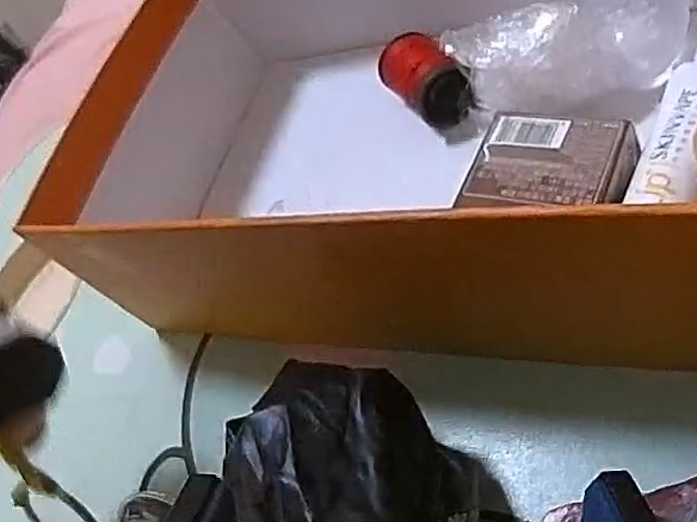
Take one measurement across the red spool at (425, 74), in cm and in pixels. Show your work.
Real span ≈ 3.6 cm
Edges: (389, 42), (470, 115)
Apparent span = sqrt((470 - 389)^2 + (115 - 42)^2) = 109 px
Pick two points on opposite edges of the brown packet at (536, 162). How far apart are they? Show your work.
Real span ≈ 4.4 cm
Edges: (474, 162), (637, 162)
Apparent span = 637 - 474 = 163 px
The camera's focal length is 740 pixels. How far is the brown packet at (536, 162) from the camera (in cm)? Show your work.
Depth = focal length * real span / apparent span = 740 * 4.4 / 163 = 20.0 cm
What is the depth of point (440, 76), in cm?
21.8
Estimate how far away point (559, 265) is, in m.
0.135
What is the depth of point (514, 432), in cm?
17.4
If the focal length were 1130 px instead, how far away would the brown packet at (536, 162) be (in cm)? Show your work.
Depth = focal length * real span / apparent span = 1130 * 4.4 / 163 = 30.5 cm
